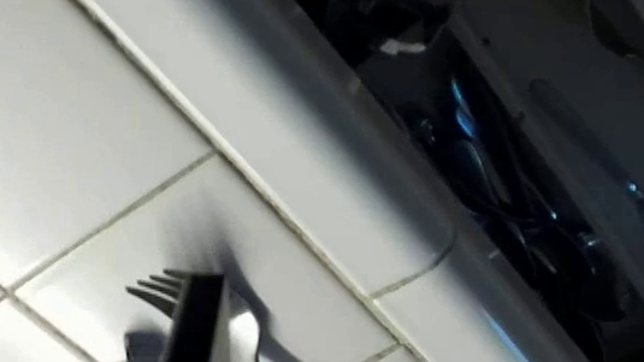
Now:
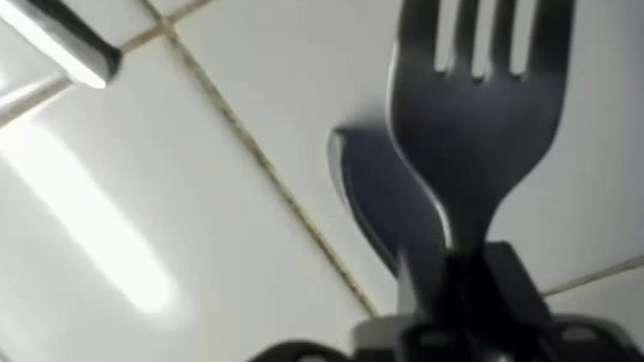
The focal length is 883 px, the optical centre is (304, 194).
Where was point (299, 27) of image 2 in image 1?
[91, 284]
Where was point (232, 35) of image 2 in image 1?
[50, 293]
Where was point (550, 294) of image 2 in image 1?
out of view
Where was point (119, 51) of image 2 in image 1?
out of view
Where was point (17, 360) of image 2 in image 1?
out of view
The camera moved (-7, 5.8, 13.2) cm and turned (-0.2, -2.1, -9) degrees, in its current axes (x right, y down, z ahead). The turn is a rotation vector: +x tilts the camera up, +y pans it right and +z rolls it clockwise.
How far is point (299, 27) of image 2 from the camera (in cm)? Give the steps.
Same point in image 1: (91, 284)
Lens distortion: small
Corrected for the turn = (91, 284) rotated by (0.2, 2.1, 9) degrees = (114, 249)
Disparity in y = 249 − 27 = 222 px
Pixels from centre = 249 − 194 = 55 px
Depth = (focal length × move down − pixels from centre × move ahead) / disparity = (883 × 5.8 − 55 × 13.2) / 222 = (5121.4 − 726) / 222 = 4395.4 / 222 = 19.8 cm
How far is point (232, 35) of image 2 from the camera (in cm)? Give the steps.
Same point in image 1: (50, 293)
Lens distortion: small
Corrected for the turn = (50, 293) rotated by (0.2, 2.1, 9) degrees = (73, 251)
Disparity in y = 251 − 35 = 216 px
Pixels from centre = 251 − 194 = 57 px
Depth = (focal length × move down − pixels from centre × move ahead) / disparity = (883 × 5.8 − 57 × 13.2) / 216 = (5121.4 − 752.4) / 216 = 4369 / 216 = 20.2 cm
